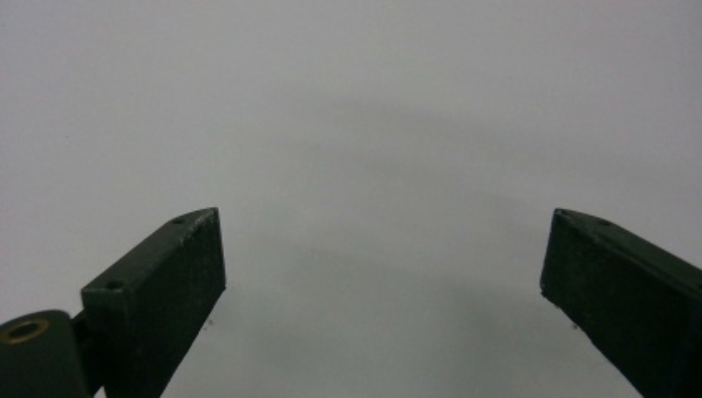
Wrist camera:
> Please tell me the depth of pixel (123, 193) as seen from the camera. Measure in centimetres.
14 centimetres.
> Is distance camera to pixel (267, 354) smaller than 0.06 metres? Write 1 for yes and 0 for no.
0
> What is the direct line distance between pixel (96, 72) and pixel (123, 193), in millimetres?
74 millimetres.
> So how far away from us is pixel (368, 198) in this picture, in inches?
5 inches.
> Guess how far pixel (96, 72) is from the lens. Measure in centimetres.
17 centimetres.
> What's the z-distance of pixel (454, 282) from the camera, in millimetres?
121 millimetres.
